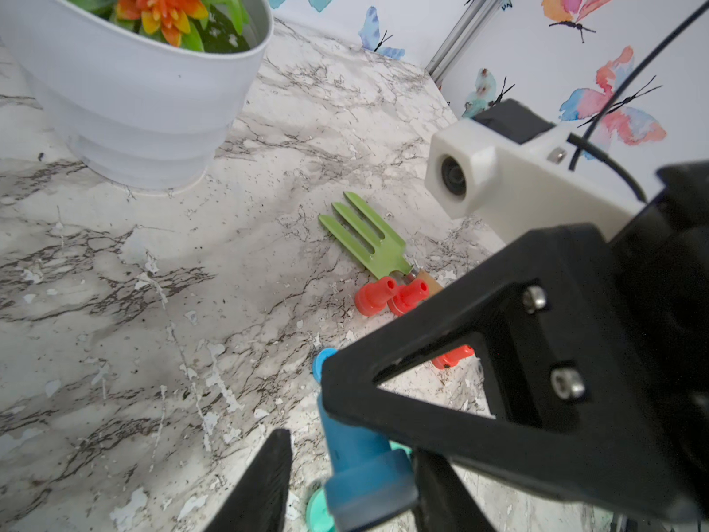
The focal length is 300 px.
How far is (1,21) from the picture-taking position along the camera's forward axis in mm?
123

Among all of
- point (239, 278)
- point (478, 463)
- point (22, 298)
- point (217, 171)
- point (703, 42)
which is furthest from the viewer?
point (703, 42)

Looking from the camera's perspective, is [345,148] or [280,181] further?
[345,148]

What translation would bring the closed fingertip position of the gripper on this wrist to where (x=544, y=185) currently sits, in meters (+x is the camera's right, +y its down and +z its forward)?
(0.067, -0.078, 0.010)

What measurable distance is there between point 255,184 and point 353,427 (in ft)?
0.765

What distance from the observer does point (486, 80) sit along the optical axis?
62.7cm

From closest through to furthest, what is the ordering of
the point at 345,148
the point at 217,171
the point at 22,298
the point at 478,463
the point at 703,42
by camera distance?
the point at 478,463
the point at 22,298
the point at 217,171
the point at 345,148
the point at 703,42

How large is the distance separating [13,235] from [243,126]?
0.187 meters

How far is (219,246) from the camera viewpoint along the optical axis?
0.223 meters

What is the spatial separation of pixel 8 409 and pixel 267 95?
313mm

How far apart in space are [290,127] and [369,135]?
0.406 feet

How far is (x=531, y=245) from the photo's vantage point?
7.6 cm

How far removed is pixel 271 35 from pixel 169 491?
0.238 meters

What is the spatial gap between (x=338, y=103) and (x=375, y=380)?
1.282ft

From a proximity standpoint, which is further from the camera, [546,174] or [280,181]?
[280,181]

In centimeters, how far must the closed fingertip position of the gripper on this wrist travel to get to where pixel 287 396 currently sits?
12.3

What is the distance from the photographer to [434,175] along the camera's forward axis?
0.438 feet

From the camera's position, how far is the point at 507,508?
265 mm

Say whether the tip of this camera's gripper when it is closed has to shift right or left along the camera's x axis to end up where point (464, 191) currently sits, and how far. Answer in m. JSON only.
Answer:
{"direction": "right", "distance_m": 0.046}

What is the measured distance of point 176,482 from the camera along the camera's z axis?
15.4cm

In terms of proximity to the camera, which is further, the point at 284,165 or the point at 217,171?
the point at 284,165

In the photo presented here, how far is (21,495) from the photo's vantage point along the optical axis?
0.410 ft

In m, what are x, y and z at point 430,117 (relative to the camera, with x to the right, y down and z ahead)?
(0.137, -0.250, 0.543)

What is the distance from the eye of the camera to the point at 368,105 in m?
0.439

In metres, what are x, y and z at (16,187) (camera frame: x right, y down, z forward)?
(-0.199, -0.043, 0.171)

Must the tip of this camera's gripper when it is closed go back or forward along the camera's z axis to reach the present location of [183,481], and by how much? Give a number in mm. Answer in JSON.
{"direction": "forward", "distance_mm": 61}

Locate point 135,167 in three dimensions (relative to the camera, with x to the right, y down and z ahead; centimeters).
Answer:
(-13.8, -5.8, 18.5)
